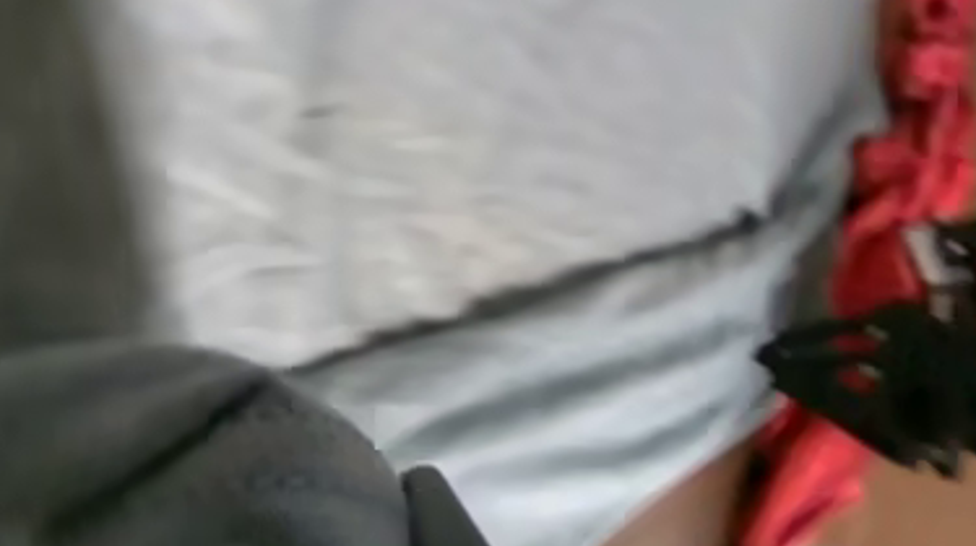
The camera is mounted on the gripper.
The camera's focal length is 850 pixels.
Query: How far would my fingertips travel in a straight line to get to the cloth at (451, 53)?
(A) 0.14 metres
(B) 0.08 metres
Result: A
